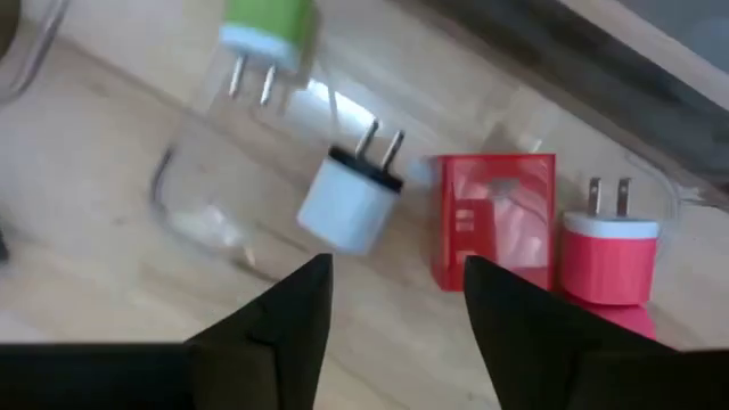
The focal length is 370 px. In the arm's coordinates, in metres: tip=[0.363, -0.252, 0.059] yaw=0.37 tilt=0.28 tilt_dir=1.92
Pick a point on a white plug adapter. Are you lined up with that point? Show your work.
White plug adapter: at (354, 199)
Where the gripper would land: (387, 236)
Error right in the image: about -0.014 m
Error up in the image: about 0.019 m
Image right, in the arm's axes = (cos(yaw), sin(yaw)) = (cos(0.37), sin(0.37)) = (0.932, 0.362)
Image up, in the arm's axes = (-sin(yaw), cos(yaw)) = (-0.362, 0.932)
Move = error right * image right + error up * image up = -0.014 * (0.932, 0.362) + 0.019 * (-0.362, 0.932) = (-0.020, 0.013) m
Target = tip + move = (0.363, -0.252) + (-0.020, 0.013) = (0.343, -0.239) m
Length of the move = sqrt((-0.020)^2 + 0.013^2) = 0.024 m
Lined up (within 0.02 m)? 0.024 >= 0.02, so no
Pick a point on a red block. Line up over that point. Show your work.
Red block: at (494, 222)
Where the gripper would land: (387, 236)
Error right in the image: about 0.040 m
Error up in the image: about 0.010 m
Image right, in the arm's axes = (cos(yaw), sin(yaw)) = (cos(0.37), sin(0.37)) = (0.932, 0.362)
Image up, in the arm's axes = (-sin(yaw), cos(yaw)) = (-0.362, 0.932)
Move = error right * image right + error up * image up = 0.040 * (0.932, 0.362) + 0.010 * (-0.362, 0.932) = (0.034, 0.024) m
Target = tip + move = (0.363, -0.252) + (0.034, 0.024) = (0.397, -0.228) m
Length of the move = sqrt(0.034^2 + 0.024^2) = 0.042 m
Already lined up (within 0.02 m)? 0.042 >= 0.02, so no
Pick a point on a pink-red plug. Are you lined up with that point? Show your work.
Pink-red plug: at (621, 246)
Where the gripper would land: (387, 236)
Error right in the image: about 0.087 m
Error up in the image: about 0.001 m
Image right, in the arm's axes = (cos(yaw), sin(yaw)) = (cos(0.37), sin(0.37)) = (0.932, 0.362)
Image up, in the arm's axes = (-sin(yaw), cos(yaw)) = (-0.362, 0.932)
Move = error right * image right + error up * image up = 0.087 * (0.932, 0.362) + 0.001 * (-0.362, 0.932) = (0.081, 0.032) m
Target = tip + move = (0.363, -0.252) + (0.081, 0.032) = (0.444, -0.220) m
Length of the move = sqrt(0.081^2 + 0.032^2) = 0.087 m
Lined up (within 0.02 m)? 0.087 >= 0.02, so no
